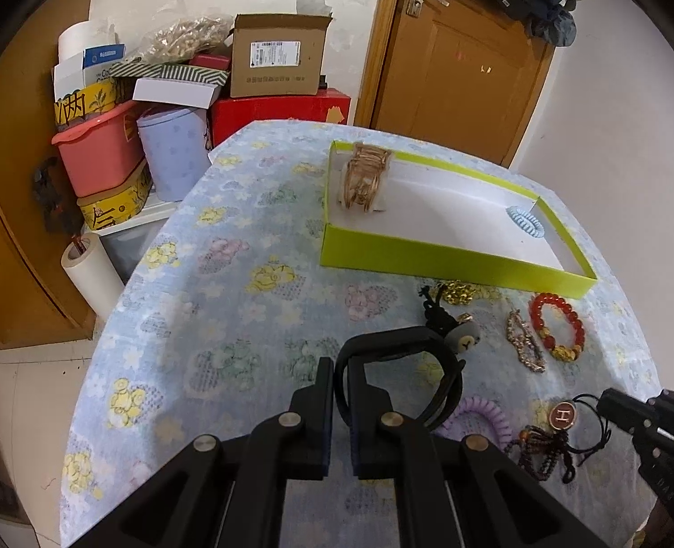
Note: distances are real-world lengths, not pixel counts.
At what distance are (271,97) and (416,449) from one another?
2.603 ft

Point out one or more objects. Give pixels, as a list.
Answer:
- black band (399, 344)

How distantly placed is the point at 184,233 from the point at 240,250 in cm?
5.3

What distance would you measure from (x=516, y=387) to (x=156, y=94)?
784 millimetres

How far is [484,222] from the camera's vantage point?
25.9cm

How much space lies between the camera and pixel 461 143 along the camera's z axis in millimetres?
1043

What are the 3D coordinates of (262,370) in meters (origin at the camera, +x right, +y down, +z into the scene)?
(-0.038, 0.048, 0.130)

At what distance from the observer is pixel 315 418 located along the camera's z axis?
7.8 cm

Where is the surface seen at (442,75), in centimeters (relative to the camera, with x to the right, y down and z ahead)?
(38.8, -75.0, 77.6)

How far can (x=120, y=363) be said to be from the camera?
0.374ft

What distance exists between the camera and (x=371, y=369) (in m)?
0.139

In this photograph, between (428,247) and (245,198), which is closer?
(428,247)

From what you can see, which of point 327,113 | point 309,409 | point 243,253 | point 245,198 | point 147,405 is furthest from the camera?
point 327,113

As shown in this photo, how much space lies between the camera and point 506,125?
1.001 meters

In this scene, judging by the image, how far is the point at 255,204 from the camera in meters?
0.223

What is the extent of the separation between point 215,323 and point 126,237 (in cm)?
73.6

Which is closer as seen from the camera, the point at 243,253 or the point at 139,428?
the point at 139,428

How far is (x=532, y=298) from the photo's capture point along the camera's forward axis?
7.71 inches
